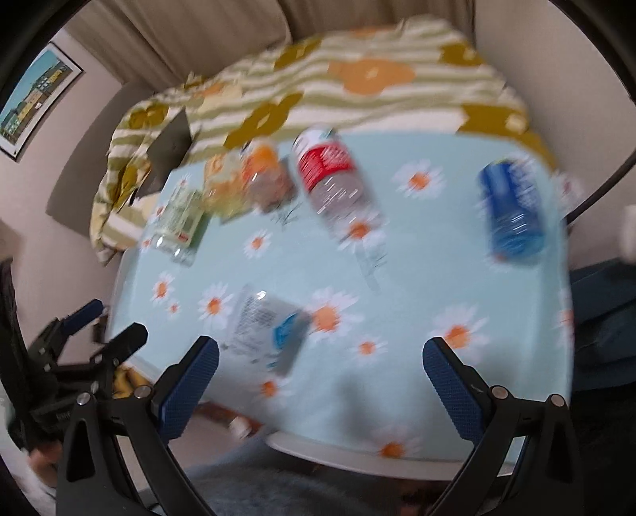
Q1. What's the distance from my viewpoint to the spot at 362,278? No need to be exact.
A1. 247 millimeters.

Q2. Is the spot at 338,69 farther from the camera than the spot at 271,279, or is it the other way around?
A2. The spot at 338,69.

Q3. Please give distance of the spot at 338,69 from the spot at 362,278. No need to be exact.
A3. 789 millimeters.

